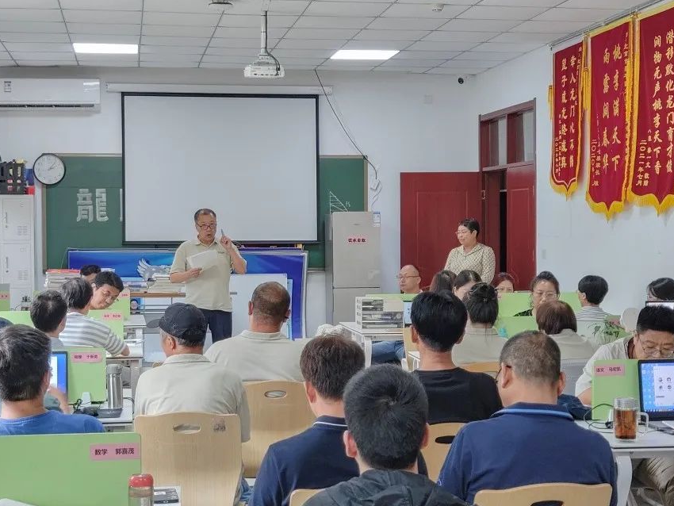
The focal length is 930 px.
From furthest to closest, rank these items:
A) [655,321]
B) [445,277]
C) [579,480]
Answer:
[445,277], [655,321], [579,480]

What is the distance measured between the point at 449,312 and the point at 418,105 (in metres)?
8.06

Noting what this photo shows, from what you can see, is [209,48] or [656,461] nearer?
[656,461]

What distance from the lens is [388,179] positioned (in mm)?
11359

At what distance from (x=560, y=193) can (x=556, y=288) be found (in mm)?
2383

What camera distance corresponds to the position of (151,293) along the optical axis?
999 centimetres

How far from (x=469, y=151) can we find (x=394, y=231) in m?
1.32

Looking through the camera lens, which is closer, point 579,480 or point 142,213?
point 579,480

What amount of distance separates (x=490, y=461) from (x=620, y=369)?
1663mm

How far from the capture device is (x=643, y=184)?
24.6 feet

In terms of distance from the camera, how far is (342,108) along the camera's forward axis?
11.2 m

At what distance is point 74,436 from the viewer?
239cm

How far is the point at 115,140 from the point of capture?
1078 centimetres

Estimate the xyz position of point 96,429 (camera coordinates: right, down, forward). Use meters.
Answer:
(-0.73, 0.53, 2.80)

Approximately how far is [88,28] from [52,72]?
260 cm

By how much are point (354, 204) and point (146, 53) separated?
3.12 metres

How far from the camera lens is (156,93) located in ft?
35.4

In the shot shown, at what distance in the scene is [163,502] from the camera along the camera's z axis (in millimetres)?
2716

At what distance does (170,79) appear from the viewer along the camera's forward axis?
1086 cm

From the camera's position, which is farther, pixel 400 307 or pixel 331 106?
pixel 331 106

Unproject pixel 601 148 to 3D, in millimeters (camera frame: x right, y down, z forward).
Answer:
(2285, -901, 8121)

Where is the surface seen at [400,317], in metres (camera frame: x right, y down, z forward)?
(0.49, 0.50, 7.19)

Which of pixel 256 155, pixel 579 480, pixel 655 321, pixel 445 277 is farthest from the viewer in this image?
pixel 256 155
